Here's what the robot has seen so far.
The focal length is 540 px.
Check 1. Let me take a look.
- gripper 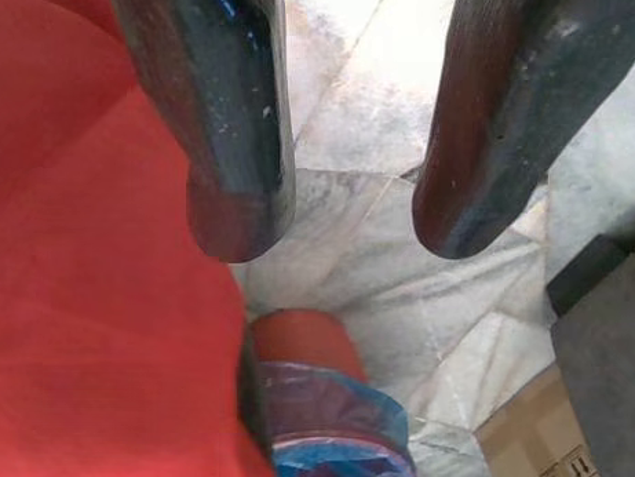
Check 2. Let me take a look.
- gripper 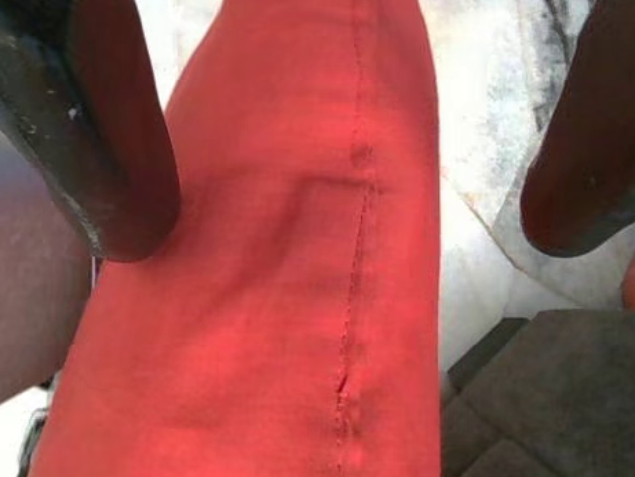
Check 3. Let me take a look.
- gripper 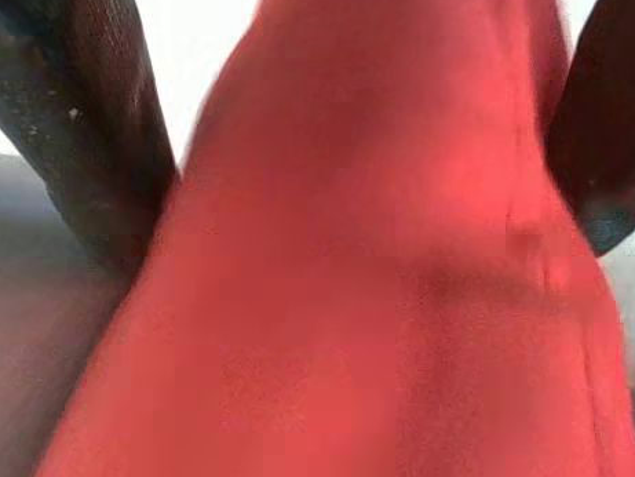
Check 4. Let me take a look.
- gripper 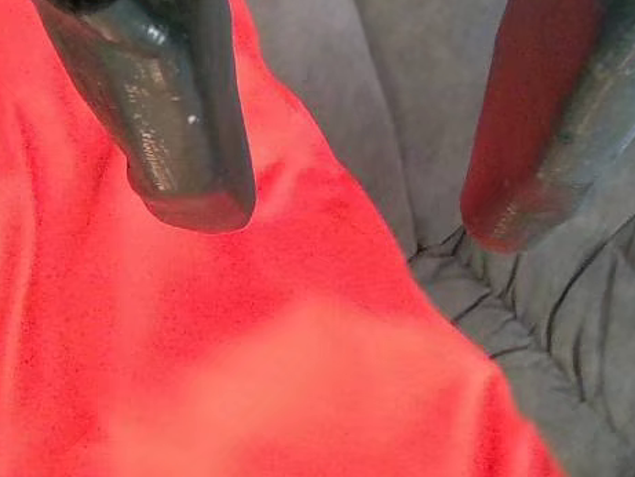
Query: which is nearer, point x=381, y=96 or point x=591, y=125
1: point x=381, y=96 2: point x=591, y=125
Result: 2
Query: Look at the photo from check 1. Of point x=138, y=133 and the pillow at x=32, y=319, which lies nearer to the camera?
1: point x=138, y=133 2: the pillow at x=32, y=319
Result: 2
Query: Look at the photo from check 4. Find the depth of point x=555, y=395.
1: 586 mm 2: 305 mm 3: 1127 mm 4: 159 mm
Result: 1
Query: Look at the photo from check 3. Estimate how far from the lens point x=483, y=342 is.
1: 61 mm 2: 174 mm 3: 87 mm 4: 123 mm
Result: 1
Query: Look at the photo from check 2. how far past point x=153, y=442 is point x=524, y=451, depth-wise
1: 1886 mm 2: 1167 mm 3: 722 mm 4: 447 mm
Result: 4
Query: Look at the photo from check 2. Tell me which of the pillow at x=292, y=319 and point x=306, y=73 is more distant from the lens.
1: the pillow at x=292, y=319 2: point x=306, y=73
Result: 2
